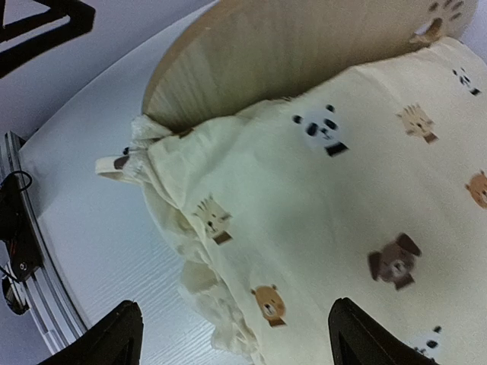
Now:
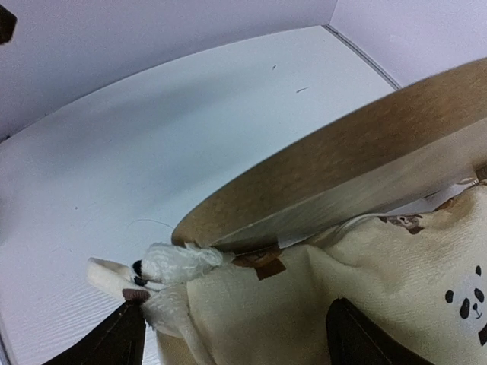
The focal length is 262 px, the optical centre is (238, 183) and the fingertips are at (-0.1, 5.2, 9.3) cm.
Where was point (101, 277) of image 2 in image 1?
[103, 161]
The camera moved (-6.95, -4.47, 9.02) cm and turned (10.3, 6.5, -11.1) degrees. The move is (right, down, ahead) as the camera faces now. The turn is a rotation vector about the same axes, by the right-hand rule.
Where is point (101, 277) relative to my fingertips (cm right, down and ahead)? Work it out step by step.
In image 1: (103, 161)
Lens distortion: too large to triangulate
Depth by eye ~ 10.0 cm
Right of the camera ~ -6.0 cm
Down from the camera ~ 4.2 cm
Offset = (right, down, depth) - fingertips = (-6.0, 4.2, 10.0) - (-0.1, 5.2, 9.3) = (-5.9, -1.0, 0.7) cm
Between the fingers? no
